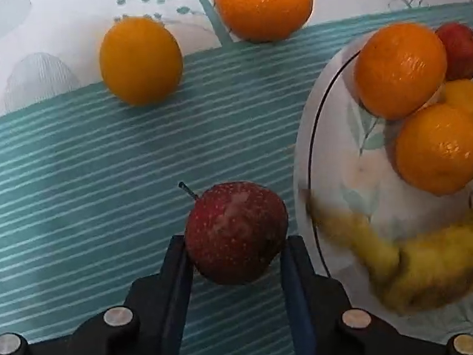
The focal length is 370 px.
[request] If a robot sorting these two by position mixed up its rule and ordered them right-to-left instead of left-to-right, which comes first, the banana or the red fruit at (237, 223)?
[reply] the banana
[request] For a person standing opposite the camera and facing it, which side of the red fruit at (237, 223) is the banana on from their point of view, left or right?
[reply] left
